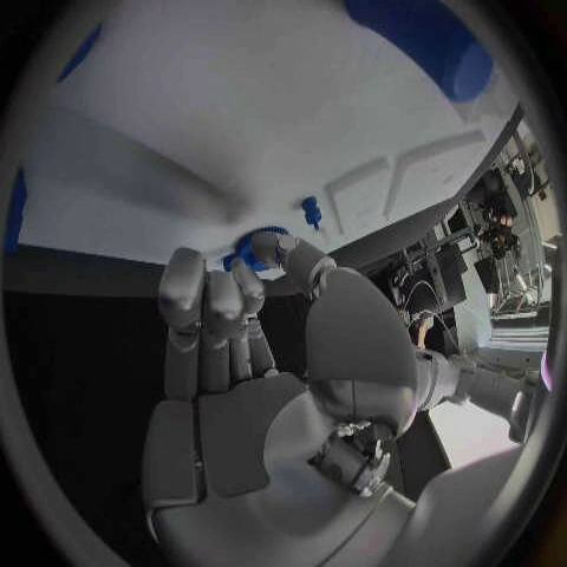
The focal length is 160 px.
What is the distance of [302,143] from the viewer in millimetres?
76

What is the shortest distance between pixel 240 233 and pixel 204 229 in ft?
0.11

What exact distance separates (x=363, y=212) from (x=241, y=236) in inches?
5.26

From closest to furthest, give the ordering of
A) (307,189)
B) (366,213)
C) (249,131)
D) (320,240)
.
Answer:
(249,131)
(307,189)
(366,213)
(320,240)

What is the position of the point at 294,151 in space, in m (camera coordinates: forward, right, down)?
(0.080, 0.009, -0.061)

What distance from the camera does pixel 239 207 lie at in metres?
0.11

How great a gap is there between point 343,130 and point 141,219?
0.441 ft

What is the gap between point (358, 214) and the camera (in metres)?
0.16

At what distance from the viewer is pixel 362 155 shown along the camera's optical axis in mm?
89

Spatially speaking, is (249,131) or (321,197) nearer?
(249,131)

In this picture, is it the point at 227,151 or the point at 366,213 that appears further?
the point at 366,213

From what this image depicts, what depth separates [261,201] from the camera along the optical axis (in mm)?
113

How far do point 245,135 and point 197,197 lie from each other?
46mm

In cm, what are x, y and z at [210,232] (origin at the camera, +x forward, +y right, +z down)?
(12.7, -5.9, -3.5)

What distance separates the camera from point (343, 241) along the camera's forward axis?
9.90 inches

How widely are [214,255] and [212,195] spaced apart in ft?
0.28

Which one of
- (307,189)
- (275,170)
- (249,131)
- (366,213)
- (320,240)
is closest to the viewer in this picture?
(249,131)

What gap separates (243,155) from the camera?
73 mm

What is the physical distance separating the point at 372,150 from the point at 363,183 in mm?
27

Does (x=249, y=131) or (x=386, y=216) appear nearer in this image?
(x=249, y=131)

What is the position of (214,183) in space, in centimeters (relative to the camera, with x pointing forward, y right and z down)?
(8.4, -3.9, -4.8)

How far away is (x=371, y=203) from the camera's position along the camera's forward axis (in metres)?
0.14

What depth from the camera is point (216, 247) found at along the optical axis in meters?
0.15
